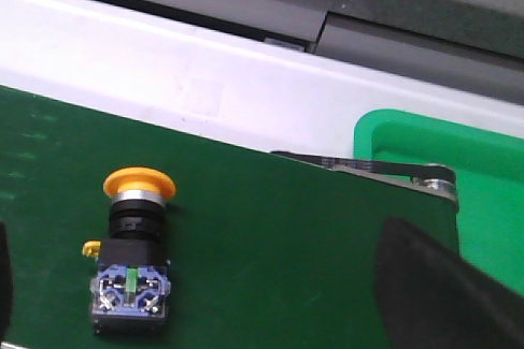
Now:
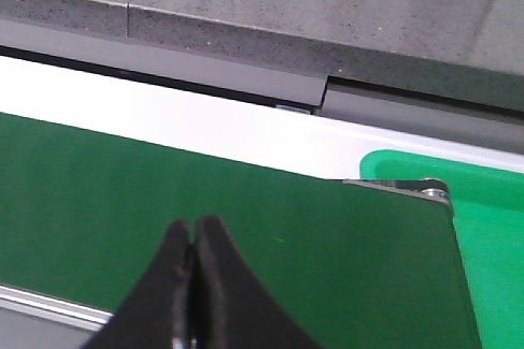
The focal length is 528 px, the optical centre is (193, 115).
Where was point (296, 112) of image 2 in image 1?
[287, 48]
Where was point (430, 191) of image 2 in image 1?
[434, 182]
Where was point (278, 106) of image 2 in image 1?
[266, 40]
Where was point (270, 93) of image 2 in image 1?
[259, 25]
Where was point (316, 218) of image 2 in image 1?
[297, 220]
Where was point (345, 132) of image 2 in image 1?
[342, 76]
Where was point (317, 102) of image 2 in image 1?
[314, 37]
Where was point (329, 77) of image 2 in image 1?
[330, 12]
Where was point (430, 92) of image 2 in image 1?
[448, 37]
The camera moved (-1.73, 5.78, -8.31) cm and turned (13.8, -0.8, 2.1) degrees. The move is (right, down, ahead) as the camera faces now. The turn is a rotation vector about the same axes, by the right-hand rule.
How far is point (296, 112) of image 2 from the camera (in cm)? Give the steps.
In image 1: (287, 48)
Lens distortion: small
Corrected for the turn = (287, 48) rotated by (-13.8, 0.8, -2.1) degrees = (294, 172)
Parallax in y = 172 - 112 = 60 px
Pixels from centre = 172 - 115 = 57 px
Depth = (focal length * move down - pixels from centre * move ahead) / parallax = (528 * 5.78 - 57 * (-8.31)) / 60 = (3051.84 - (-473.67)) / 60 = 3525.51 / 60 = 58.8 cm
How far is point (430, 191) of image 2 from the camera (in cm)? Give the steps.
In image 1: (434, 182)
Lens distortion: small
Corrected for the turn = (434, 182) rotated by (-13.8, 0.8, -2.1) degrees = (463, 309)
Parallax in y = 309 - 191 = 118 px
Pixels from centre = 309 - 115 = 194 px
Depth = (focal length * move down - pixels from centre * move ahead) / parallax = (528 * 5.78 - 194 * (-8.31)) / 118 = (3051.84 - (-1612.14)) / 118 = 4663.98 / 118 = 39.5 cm
